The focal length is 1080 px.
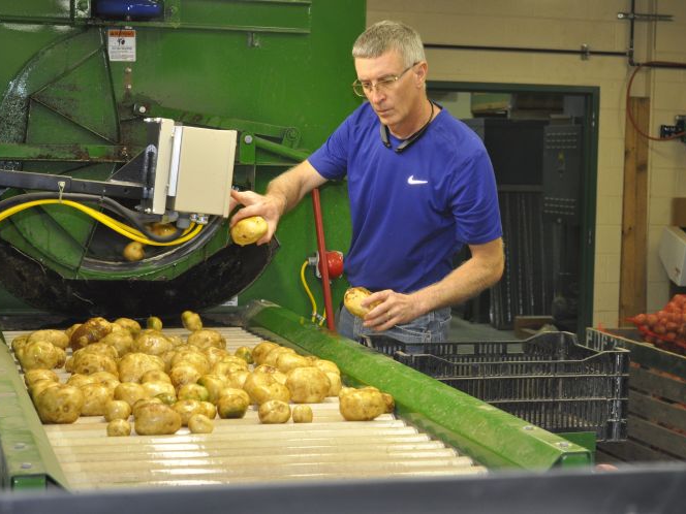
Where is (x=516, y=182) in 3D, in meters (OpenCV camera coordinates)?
(1.40, -0.61, 8.72)

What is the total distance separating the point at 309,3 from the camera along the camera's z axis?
359 centimetres

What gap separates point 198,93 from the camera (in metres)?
3.54

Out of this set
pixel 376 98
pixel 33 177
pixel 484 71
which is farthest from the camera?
pixel 484 71

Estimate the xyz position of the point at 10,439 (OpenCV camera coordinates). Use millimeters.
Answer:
(-535, 294, 1747)

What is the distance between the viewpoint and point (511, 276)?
27.9ft

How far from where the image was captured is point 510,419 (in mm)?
1953

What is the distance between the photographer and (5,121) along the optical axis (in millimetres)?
3391

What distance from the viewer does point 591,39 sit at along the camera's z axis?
732cm

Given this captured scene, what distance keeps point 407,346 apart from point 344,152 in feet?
2.72

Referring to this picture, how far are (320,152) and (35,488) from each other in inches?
80.9

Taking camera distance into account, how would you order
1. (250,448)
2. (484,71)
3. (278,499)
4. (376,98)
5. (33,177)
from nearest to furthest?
(278,499) < (250,448) < (33,177) < (376,98) < (484,71)

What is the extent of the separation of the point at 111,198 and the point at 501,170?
6.50m

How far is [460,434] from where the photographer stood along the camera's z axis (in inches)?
79.9

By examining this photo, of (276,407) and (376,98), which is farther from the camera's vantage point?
(376,98)

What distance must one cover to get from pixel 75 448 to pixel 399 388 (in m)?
0.72

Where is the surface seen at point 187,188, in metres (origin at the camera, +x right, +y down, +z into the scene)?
(-0.35, -0.15, 2.41)

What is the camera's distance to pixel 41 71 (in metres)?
3.40

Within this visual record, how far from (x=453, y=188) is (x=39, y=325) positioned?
136 centimetres

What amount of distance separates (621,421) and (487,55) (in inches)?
193

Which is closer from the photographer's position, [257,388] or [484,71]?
[257,388]

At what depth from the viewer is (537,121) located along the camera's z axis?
8.69 meters

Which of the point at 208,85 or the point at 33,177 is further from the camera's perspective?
the point at 208,85
